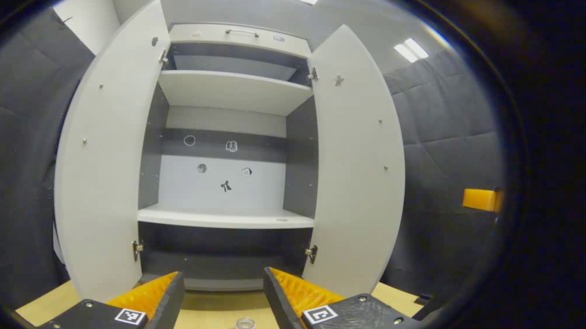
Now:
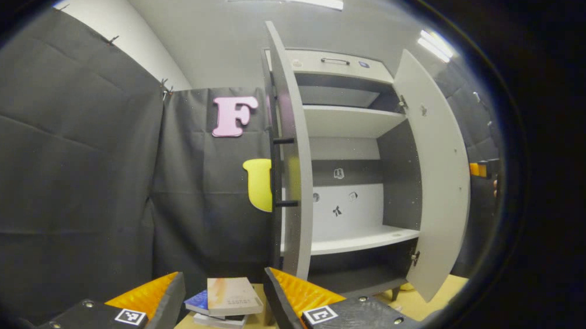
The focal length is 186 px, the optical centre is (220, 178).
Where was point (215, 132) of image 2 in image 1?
hidden
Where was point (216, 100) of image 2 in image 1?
hidden
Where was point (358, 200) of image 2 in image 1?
[252, 178]
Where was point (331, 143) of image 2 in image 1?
[229, 116]
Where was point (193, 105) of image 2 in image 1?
hidden
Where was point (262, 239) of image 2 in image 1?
hidden
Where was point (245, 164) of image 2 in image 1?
hidden
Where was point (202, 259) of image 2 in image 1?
hidden
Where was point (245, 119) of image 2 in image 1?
hidden
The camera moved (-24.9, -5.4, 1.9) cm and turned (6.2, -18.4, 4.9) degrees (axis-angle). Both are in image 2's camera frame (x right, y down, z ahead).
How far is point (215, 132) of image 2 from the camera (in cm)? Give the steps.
Match in image 1: hidden, so can't triangulate
Depth by eye ≈ 107.4 cm
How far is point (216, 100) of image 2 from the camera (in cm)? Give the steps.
Match in image 1: hidden, so can't triangulate
Depth by eye ≈ 111.0 cm
